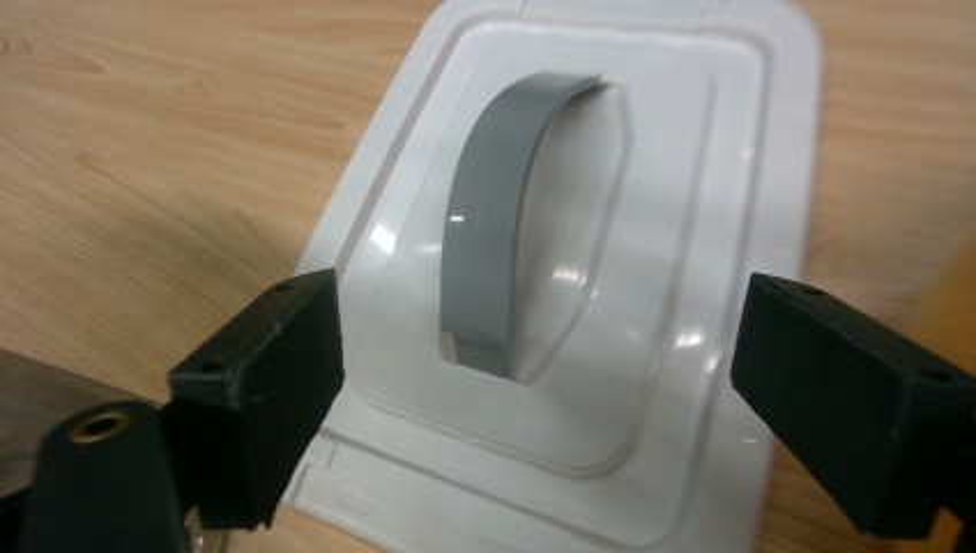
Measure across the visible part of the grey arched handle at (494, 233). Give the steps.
Real size ≈ 10.4 cm
Edge pixels: (456, 358), (544, 74)
Apparent size = √((544 - 456)² + (358 - 74)²) = 297 px
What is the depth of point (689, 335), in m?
0.165
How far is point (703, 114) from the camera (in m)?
0.194
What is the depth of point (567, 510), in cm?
15.1
